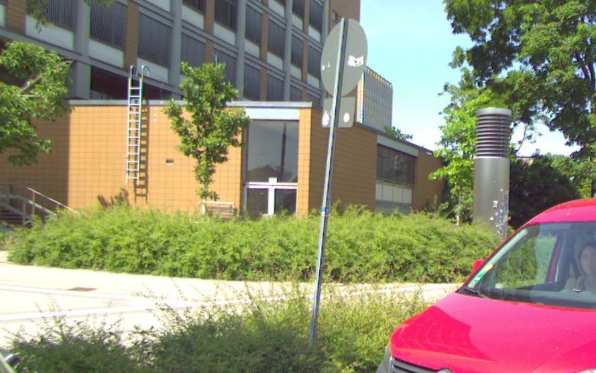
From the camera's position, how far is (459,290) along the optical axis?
4.59m

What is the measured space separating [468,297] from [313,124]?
61.4 feet

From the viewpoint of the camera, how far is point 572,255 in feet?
17.4

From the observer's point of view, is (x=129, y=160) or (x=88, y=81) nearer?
(x=129, y=160)

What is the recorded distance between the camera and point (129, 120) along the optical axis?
971 inches

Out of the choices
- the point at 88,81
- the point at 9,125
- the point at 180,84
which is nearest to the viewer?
the point at 180,84

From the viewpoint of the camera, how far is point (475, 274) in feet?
15.4

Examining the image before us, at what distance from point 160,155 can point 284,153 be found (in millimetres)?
5180

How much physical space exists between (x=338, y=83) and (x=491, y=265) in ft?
6.02

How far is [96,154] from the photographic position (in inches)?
987

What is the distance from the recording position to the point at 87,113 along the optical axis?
25.3m

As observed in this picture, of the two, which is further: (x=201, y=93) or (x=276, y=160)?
(x=276, y=160)

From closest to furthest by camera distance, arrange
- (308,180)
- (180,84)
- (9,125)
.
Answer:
(180,84) → (9,125) → (308,180)

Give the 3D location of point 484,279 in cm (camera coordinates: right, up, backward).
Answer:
(139, -67, -483)

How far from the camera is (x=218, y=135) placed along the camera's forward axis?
1688cm

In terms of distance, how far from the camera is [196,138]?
56.4ft

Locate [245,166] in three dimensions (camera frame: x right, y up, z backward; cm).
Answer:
(-180, 65, -2380)

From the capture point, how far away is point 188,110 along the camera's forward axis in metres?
17.2

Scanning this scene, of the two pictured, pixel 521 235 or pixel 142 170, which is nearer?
pixel 521 235

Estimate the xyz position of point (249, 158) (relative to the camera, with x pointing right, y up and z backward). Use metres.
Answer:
(-1.69, 0.94, -24.14)

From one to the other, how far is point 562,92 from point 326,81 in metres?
28.9

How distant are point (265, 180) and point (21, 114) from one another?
845 centimetres

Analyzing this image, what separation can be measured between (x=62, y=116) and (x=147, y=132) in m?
3.60
